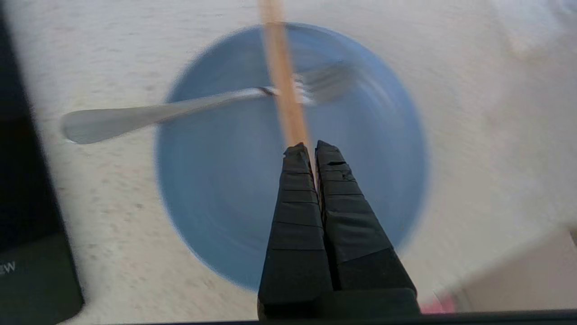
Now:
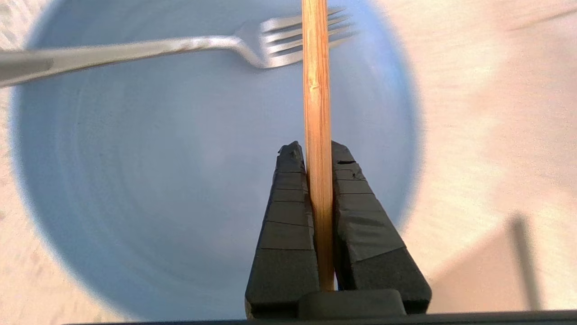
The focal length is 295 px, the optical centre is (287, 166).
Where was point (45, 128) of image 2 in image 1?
[168, 147]
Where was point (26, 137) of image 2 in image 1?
[159, 151]
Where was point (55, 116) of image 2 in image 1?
[173, 140]
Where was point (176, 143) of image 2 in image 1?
[243, 157]
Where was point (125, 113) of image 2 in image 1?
[212, 138]
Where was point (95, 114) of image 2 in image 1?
[194, 139]
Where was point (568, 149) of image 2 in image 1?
out of view
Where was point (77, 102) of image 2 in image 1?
[185, 131]
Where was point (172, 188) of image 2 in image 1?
[241, 188]
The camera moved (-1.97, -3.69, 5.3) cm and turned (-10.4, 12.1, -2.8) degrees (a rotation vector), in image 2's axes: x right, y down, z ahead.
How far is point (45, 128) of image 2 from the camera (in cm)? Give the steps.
In image 1: (168, 147)
Lens distortion: small
Corrected for the turn = (168, 147) rotated by (10.4, -12.1, 2.8) degrees = (84, 78)
Shift in y = 78 - 128 = -50 px
Pixels from centre = 78 - 166 = -88 px
Depth = (focal length * move down - pixels from centre * move ahead) / shift = (295 * (-3.69) - (-88) * 5.3) / (-50) = (-1088.55 - (-466.4)) / (-50) = -622.15 / (-50) = 12.4 cm
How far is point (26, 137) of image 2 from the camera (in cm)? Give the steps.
In image 1: (159, 151)
Lens distortion: small
Corrected for the turn = (159, 151) rotated by (10.4, -12.1, 2.8) degrees = (73, 81)
Shift in y = 81 - 137 = -56 px
Pixels from centre = 81 - 166 = -85 px
Depth = (focal length * move down - pixels from centre * move ahead) / shift = (295 * (-3.69) - (-85) * 5.3) / (-56) = (-1088.55 - (-450.5)) / (-56) = -638.05 / (-56) = 11.4 cm
